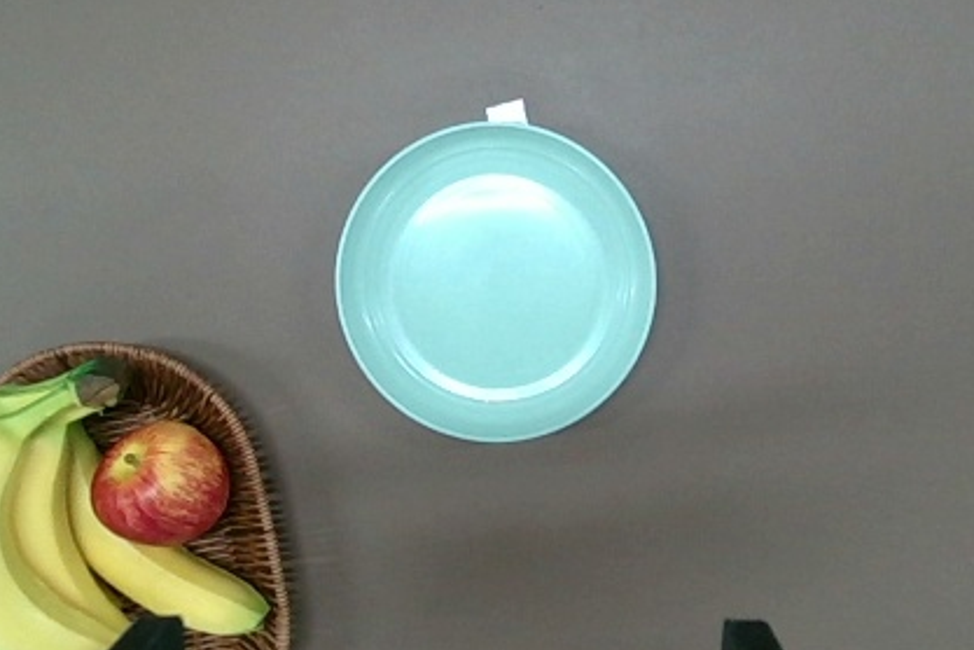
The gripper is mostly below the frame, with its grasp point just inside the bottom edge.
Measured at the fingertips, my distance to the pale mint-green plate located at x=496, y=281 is 16.5 inches.
